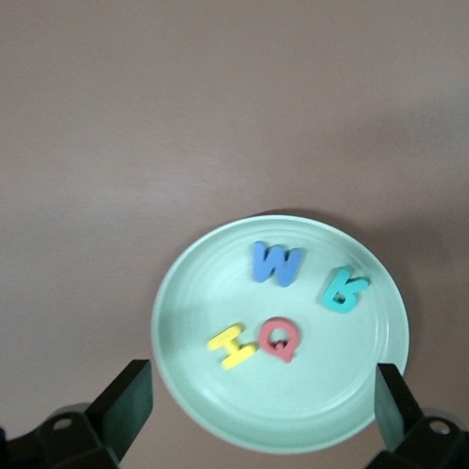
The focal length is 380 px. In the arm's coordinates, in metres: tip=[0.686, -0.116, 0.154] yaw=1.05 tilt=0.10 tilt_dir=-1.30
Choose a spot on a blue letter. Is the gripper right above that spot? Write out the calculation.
Blue letter: pixel (271, 261)
Where the gripper would land: (287, 287)
Error right in the image: about -0.012 m
Error up in the image: about 0.023 m
Image right, in the arm's axes = (cos(yaw), sin(yaw)) = (cos(1.05), sin(1.05)) = (0.498, 0.867)
Image up, in the arm's axes = (-sin(yaw), cos(yaw)) = (-0.867, 0.498)
Move = error right * image right + error up * image up = -0.012 * (0.498, 0.867) + 0.023 * (-0.867, 0.498) = (-0.026, 0.001) m
New position = tip + move = (0.686, -0.116) + (-0.026, 0.001) = (0.660, -0.115) m
Length of the move = sqrt((-0.026)^2 + 0.001^2) = 0.026 m
Lined up (within 0.02 m)? 0.026 >= 0.02, so no
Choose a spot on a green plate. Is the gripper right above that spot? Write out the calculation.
Green plate: pixel (269, 405)
Where the gripper would land: (287, 287)
Error right in the image: about -0.018 m
Error up in the image: about -0.107 m
Image right, in the arm's axes = (cos(yaw), sin(yaw)) = (cos(1.05), sin(1.05)) = (0.498, 0.867)
Image up, in the arm's axes = (-sin(yaw), cos(yaw)) = (-0.867, 0.498)
Move = error right * image right + error up * image up = -0.018 * (0.498, 0.867) + (-0.107) * (-0.867, 0.498) = (0.084, -0.069) m
New position = tip + move = (0.686, -0.116) + (0.084, -0.069) = (0.770, -0.185) m
Length of the move = sqrt(0.084^2 + (-0.069)^2) = 0.109 m
Lined up (within 0.02 m)? 0.109 >= 0.02, so no
